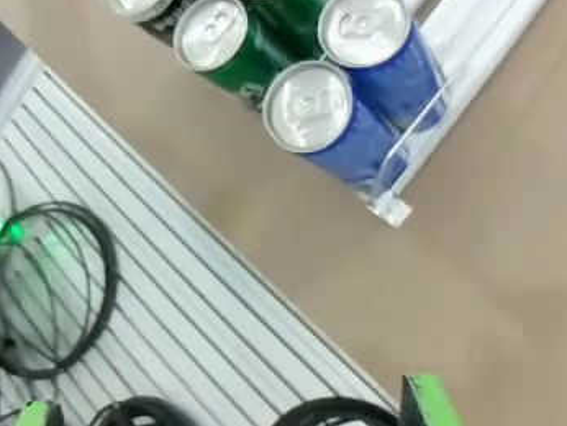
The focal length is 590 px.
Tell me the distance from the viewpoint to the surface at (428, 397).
12 cm

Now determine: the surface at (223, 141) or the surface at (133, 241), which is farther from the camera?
the surface at (133, 241)

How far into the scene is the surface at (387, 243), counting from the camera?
43 cm

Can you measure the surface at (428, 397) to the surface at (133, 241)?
62 cm

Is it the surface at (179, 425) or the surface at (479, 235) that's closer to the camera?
the surface at (479, 235)

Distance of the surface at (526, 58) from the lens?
41 cm

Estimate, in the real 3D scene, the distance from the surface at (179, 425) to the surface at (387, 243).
35 cm

